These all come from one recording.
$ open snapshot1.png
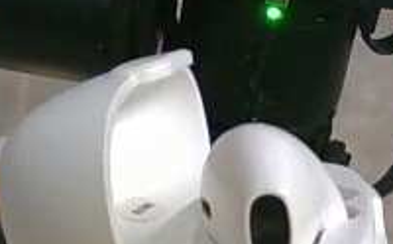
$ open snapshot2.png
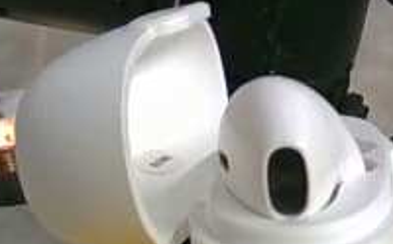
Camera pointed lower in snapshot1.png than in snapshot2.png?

No

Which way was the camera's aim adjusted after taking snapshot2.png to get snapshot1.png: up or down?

Up

